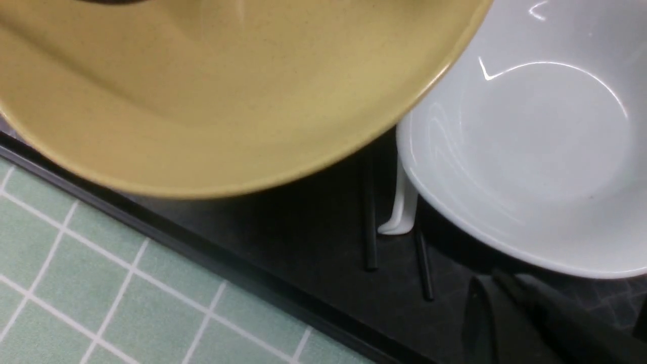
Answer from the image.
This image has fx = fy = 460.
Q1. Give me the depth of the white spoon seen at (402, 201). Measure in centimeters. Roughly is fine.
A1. Approximately 22 centimeters

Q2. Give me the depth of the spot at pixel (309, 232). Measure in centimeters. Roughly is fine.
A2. Approximately 23 centimeters

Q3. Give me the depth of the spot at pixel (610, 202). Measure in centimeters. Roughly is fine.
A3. Approximately 20 centimeters

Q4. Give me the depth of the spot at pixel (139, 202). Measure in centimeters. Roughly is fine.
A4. Approximately 24 centimeters

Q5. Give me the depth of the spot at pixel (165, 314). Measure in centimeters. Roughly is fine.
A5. Approximately 23 centimeters

